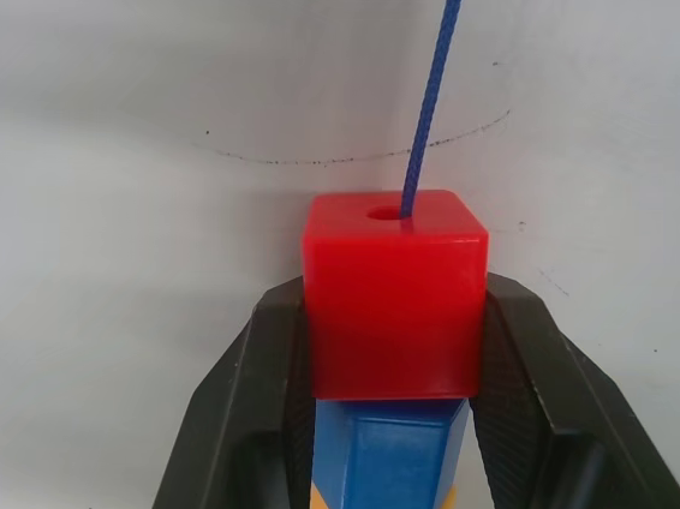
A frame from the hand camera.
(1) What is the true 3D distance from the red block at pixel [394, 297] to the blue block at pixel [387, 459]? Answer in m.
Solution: 0.035 m.
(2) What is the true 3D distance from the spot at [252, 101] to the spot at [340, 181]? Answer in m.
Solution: 0.025 m.
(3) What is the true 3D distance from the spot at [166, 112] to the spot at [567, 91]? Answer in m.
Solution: 0.084 m.
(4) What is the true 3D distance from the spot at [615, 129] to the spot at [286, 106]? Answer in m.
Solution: 0.070 m.
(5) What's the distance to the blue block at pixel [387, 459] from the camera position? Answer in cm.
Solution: 9.0 cm.
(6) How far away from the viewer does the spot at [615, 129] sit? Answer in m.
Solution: 0.098 m.
